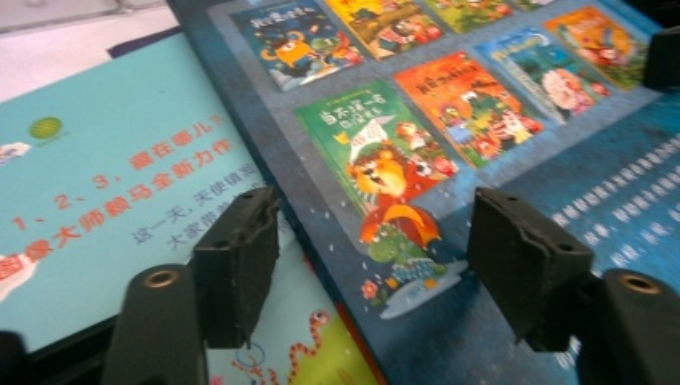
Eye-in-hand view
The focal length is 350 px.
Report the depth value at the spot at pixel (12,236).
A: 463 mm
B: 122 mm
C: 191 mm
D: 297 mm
B: 122 mm
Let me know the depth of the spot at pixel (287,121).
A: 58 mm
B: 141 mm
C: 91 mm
B: 141 mm
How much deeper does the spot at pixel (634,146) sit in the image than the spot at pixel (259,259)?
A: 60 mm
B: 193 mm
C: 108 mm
A: 60 mm
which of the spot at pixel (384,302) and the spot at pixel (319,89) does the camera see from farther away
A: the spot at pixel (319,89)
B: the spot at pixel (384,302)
A: the spot at pixel (319,89)
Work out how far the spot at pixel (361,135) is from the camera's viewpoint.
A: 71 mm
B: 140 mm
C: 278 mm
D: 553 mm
B: 140 mm
